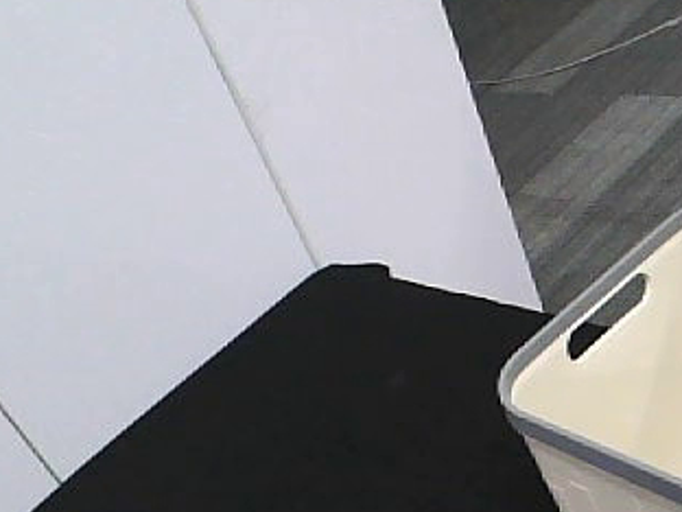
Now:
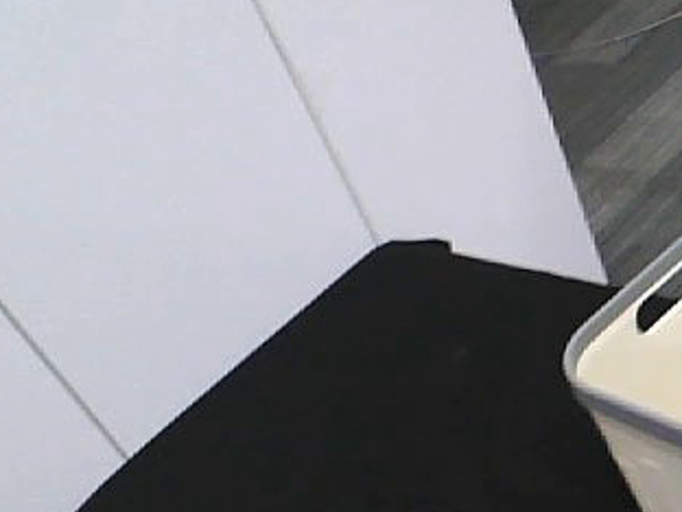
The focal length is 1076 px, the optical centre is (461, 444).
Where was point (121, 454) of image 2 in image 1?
[53, 478]
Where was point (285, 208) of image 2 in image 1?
[225, 230]
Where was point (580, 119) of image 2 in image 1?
[518, 148]
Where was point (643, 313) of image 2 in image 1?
[575, 341]
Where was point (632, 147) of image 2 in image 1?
[569, 176]
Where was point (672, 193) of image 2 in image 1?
[607, 221]
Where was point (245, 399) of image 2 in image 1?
[183, 419]
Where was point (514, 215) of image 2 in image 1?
[453, 241]
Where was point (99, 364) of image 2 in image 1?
[34, 382]
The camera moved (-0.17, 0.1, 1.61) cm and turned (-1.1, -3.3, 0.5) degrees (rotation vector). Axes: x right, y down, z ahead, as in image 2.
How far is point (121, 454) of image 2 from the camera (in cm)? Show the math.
Same point in image 1: (53, 478)
Lens distortion: small
Corrected for the turn = (53, 478) rotated by (1.1, 3.3, -0.5) degrees = (123, 460)
Parallax in y = 460 − 454 = 6 px, too small to triangulate
Depth ≈ 95.1 cm
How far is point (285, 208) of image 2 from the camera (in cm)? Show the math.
Same point in image 1: (225, 230)
Lens distortion: small
Corrected for the turn = (225, 230) rotated by (1.1, 3.3, -0.5) degrees = (286, 213)
Parallax in y = 213 − 208 = 5 px, too small to triangulate
Depth ≈ 100.5 cm
